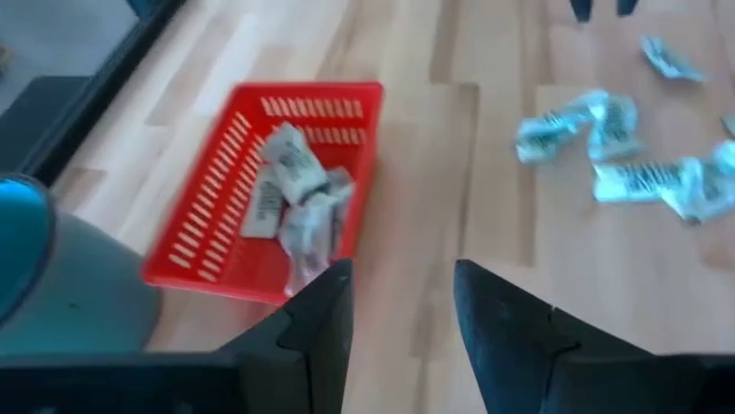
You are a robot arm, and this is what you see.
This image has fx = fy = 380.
(1) Tell me the distance from the camera to the spot at pixel (71, 207).
Solution: 31.9cm
(2) Tell me how far into the scene the spot at pixel (109, 150) sits, measured from the camera.
Solution: 34.7cm
(3) Depth-wise, the spot at pixel (641, 268) or the spot at pixel (681, 41): which comes first?
Solution: the spot at pixel (641, 268)
(4) Please tell me the depth of the spot at pixel (299, 168) as seen from the camera.
Solution: 25.9cm
(5) Estimate depth: the spot at pixel (698, 207).
Solution: 22.1cm
(6) How far away from the viewer does the spot at pixel (104, 117) sit?
Solution: 37.4cm
(7) Distance between the spot at pixel (71, 207) and the spot at pixel (299, 168) please
Solution: 21.6cm
